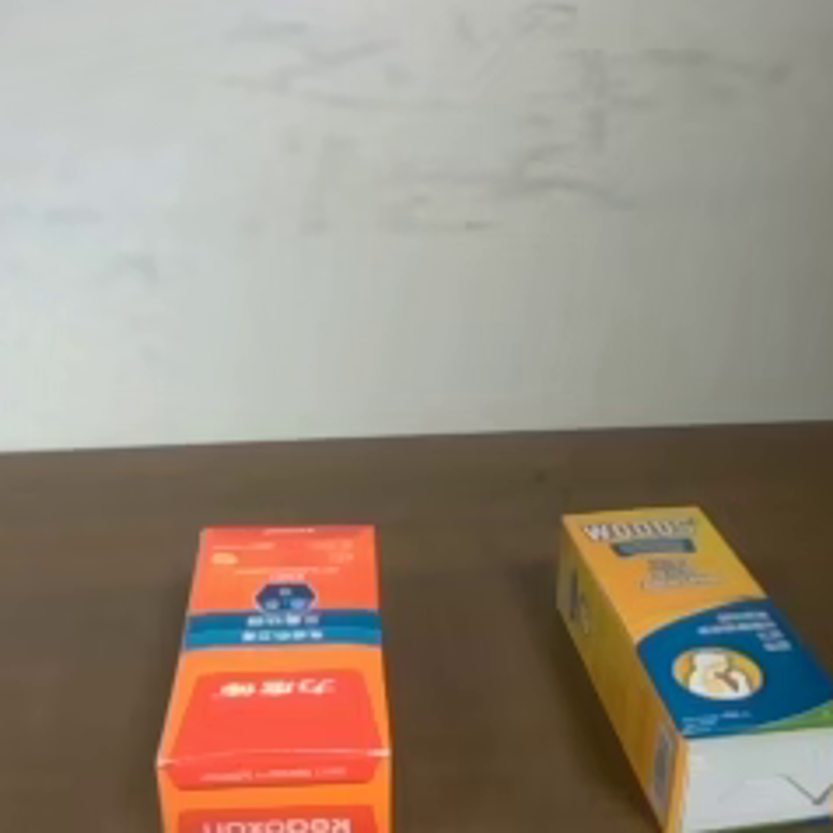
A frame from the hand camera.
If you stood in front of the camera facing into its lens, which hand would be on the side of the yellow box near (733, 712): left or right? Left.
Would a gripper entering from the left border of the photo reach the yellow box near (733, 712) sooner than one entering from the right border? No.
